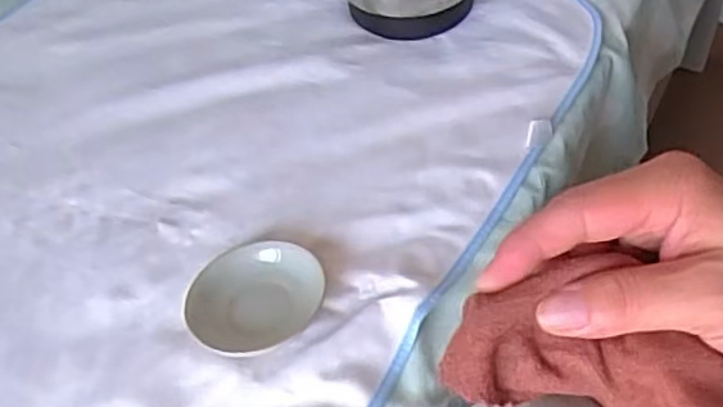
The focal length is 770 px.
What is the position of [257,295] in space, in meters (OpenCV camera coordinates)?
(-0.074, 0.067, 0.584)

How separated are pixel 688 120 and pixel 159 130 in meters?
1.120

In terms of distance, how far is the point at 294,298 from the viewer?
58.0 centimetres

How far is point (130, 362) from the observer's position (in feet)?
1.864

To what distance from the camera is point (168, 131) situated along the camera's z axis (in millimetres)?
710

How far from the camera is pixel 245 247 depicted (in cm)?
60.3

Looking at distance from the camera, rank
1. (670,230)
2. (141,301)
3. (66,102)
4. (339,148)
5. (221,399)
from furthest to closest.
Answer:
(66,102) > (339,148) > (141,301) > (221,399) > (670,230)

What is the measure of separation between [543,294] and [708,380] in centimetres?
6.8

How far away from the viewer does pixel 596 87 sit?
0.734 meters

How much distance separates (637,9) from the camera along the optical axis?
0.805m

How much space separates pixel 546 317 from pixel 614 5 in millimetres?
594

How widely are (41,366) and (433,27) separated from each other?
0.455 meters

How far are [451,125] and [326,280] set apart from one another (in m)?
0.194

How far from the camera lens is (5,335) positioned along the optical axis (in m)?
0.597

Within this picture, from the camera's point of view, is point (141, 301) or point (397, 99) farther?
point (397, 99)

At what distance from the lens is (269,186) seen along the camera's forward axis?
0.662 metres

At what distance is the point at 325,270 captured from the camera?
0.594 m

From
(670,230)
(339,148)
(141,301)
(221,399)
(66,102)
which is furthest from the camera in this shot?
(66,102)

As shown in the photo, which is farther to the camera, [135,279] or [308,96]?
[308,96]

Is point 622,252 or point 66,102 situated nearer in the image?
point 622,252

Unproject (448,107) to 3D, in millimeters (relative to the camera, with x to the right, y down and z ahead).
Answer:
(80, -88, 698)

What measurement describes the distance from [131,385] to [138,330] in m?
0.046

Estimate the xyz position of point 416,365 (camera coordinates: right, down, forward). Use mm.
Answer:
(40, 114, 551)
